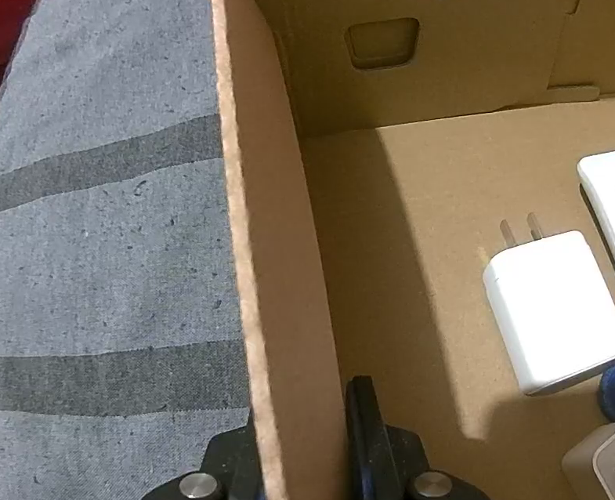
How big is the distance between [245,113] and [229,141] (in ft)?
0.044

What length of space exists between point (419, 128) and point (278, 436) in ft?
0.602

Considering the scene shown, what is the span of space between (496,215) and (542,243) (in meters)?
0.037

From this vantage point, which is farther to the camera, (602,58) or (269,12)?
(602,58)

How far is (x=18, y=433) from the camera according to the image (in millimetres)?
183

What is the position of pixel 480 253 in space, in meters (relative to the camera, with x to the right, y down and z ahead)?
(0.072, 0.001, 0.192)

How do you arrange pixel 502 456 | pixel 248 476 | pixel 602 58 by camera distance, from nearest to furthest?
pixel 248 476, pixel 502 456, pixel 602 58

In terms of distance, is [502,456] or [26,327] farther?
[26,327]

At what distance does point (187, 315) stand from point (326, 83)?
113mm

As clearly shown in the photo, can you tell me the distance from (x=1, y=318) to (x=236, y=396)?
137mm

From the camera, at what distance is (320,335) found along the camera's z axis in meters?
0.103

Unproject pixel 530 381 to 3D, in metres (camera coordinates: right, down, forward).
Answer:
(0.076, 0.044, 0.146)

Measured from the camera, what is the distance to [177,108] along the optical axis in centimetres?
24.7

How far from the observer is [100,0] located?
319mm

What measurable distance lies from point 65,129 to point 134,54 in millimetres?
65

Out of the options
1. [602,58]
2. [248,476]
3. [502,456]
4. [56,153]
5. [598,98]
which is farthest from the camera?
[56,153]

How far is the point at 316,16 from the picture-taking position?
0.163 metres

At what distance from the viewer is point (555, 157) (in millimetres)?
207

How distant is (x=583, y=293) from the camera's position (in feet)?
0.504

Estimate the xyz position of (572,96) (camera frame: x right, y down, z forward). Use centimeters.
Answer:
(13.7, -8.1, 21.5)

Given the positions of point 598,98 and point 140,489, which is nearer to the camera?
point 140,489

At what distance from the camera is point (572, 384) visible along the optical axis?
0.517 ft

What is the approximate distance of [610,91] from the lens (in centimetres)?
21.4
